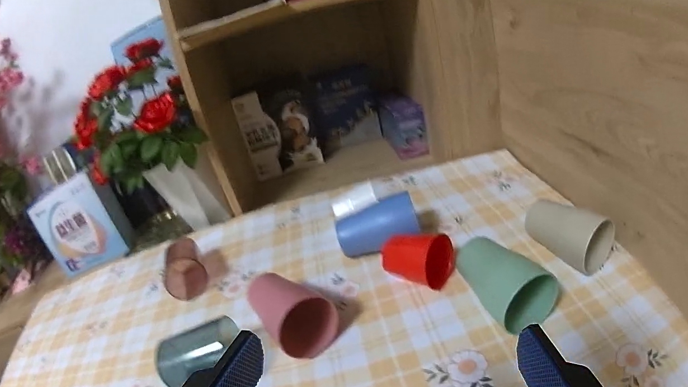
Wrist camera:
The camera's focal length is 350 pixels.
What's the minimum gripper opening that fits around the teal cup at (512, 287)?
6.4 centimetres
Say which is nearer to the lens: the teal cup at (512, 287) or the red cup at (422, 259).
the teal cup
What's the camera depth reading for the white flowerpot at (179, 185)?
56.9 centimetres
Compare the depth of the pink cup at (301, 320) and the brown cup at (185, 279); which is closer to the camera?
the pink cup
